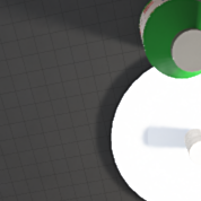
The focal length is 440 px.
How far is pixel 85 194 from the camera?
55.7cm

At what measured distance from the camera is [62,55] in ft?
1.676

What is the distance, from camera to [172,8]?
0.354 metres

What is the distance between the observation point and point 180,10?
1.142 feet

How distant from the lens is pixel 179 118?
0.518 metres

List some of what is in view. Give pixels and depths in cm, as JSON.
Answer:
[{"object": "bottle", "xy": [185, 43], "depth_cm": 31.2}]
